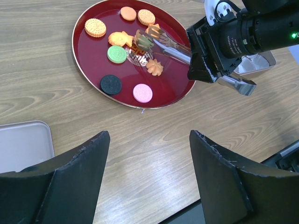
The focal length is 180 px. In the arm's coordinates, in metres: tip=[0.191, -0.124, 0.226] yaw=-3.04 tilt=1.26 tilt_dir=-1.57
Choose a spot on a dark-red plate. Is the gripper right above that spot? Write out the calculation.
Dark-red plate: at (94, 70)
Where the gripper would land: (115, 162)
Offset right in the image ~ -0.058 m
Offset up in the image ~ 0.187 m
Image right, in the arm's axes = (cos(yaw), sin(yaw)) = (cos(-3.04), sin(-3.04)) = (-0.995, -0.101)
Image up, in the arm's axes = (-sin(yaw), cos(yaw)) = (0.101, -0.995)
Move = offset right * image right + offset up * image up = -0.058 * (-0.995, -0.101) + 0.187 * (0.101, -0.995) = (0.077, -0.180) m
Goal = tip + move = (0.191, -0.124) + (0.077, -0.180) = (0.268, -0.304) m
Length of the move = sqrt(0.077**2 + (-0.180)**2) = 0.196 m
Lined up (within 0.02 m)? 0.196 >= 0.02, so no
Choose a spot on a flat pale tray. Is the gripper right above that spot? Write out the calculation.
Flat pale tray: at (19, 145)
Where the gripper would land: (115, 162)
Offset right in the image ~ -0.162 m
Offset up in the image ~ 0.022 m
Image right, in the arm's axes = (cos(yaw), sin(yaw)) = (cos(-3.04), sin(-3.04)) = (-0.995, -0.101)
Image up, in the arm's axes = (-sin(yaw), cos(yaw)) = (0.101, -0.995)
Move = offset right * image right + offset up * image up = -0.162 * (-0.995, -0.101) + 0.022 * (0.101, -0.995) = (0.163, -0.006) m
Goal = tip + move = (0.191, -0.124) + (0.163, -0.006) = (0.354, -0.130) m
Length of the move = sqrt(0.163**2 + (-0.006)**2) = 0.163 m
Lined up (within 0.02 m)? 0.163 >= 0.02, so no
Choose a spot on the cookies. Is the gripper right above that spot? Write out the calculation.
Cookies: at (119, 37)
Where the gripper would land: (115, 162)
Offset right in the image ~ -0.012 m (as if seen from straight overhead; perspective puts the point's pixel right of the landing spot)
Offset up in the image ~ 0.276 m
Image right, in the arm's axes = (cos(yaw), sin(yaw)) = (cos(-3.04), sin(-3.04)) = (-0.995, -0.101)
Image up, in the arm's axes = (-sin(yaw), cos(yaw)) = (0.101, -0.995)
Move = offset right * image right + offset up * image up = -0.012 * (-0.995, -0.101) + 0.276 * (0.101, -0.995) = (0.040, -0.273) m
Goal = tip + move = (0.191, -0.124) + (0.040, -0.273) = (0.231, -0.397) m
Length of the move = sqrt(0.040**2 + (-0.273)**2) = 0.276 m
Lined up (within 0.02 m)? 0.276 >= 0.02, so no
